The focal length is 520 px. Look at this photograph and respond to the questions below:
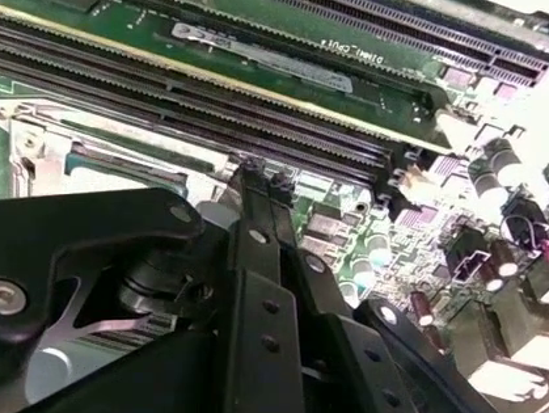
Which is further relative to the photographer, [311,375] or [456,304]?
[456,304]

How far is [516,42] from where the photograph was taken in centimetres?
14.1

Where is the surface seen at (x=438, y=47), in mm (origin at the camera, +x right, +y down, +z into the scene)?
(41, -40, 139)

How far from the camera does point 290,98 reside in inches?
4.86

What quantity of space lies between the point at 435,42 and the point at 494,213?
0.231 feet

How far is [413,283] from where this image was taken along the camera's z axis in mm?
205

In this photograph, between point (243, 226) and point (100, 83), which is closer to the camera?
point (243, 226)

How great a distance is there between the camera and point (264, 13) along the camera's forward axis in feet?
0.472

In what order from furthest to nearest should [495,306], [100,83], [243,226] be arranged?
[495,306] > [100,83] > [243,226]

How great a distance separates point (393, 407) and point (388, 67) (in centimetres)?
10.1

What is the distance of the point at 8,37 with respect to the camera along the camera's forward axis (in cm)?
14.5

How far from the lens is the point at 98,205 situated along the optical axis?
0.325ft

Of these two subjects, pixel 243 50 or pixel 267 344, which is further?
pixel 243 50

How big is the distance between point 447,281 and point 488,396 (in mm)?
50

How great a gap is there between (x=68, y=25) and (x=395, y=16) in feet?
0.257

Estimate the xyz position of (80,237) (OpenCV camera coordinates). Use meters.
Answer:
(-0.033, 0.005, 0.086)

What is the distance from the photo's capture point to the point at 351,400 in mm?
82

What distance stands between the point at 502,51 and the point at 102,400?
12.6 centimetres

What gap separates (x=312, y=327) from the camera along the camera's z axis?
0.103m

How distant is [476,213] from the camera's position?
0.603 ft

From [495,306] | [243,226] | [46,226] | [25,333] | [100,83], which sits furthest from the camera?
[495,306]

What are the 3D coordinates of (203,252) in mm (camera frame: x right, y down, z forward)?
(-16, 10, 115)

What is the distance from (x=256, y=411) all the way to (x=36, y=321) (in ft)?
0.104
